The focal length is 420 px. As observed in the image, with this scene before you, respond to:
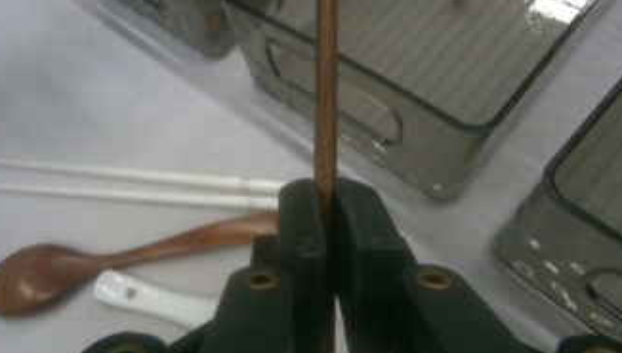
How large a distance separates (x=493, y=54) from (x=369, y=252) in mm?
229

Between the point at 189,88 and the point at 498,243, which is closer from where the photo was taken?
the point at 498,243

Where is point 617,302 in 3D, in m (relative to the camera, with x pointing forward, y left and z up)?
(0.158, -0.113, -0.047)

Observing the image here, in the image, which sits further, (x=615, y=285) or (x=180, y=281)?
(x=180, y=281)

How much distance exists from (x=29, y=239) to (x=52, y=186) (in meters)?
0.037

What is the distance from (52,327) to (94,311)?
0.026m

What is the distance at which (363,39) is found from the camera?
27.9cm

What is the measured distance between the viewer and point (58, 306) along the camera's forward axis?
8.85 inches

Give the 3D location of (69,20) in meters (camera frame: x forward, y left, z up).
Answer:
(0.333, 0.201, 0.130)

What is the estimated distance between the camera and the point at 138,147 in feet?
0.875

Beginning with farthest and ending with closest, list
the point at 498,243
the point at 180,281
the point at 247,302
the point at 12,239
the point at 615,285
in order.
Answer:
the point at 12,239, the point at 180,281, the point at 498,243, the point at 615,285, the point at 247,302

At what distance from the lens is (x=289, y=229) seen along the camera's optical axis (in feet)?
0.268

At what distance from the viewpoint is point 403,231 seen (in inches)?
8.66

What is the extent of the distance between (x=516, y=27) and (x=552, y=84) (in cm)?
4.7

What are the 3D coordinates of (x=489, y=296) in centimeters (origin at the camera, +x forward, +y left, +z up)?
(20.1, -8.5, -5.8)

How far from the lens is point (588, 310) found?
6.96 inches

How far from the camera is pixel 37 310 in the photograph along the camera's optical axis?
221 millimetres

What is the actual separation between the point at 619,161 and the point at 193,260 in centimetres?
23.0

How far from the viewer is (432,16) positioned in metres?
0.280

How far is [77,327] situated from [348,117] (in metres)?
0.187

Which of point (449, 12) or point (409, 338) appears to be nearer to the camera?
point (409, 338)

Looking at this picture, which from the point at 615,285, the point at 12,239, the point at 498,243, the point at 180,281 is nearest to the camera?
the point at 615,285

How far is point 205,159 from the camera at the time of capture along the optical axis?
0.256 m
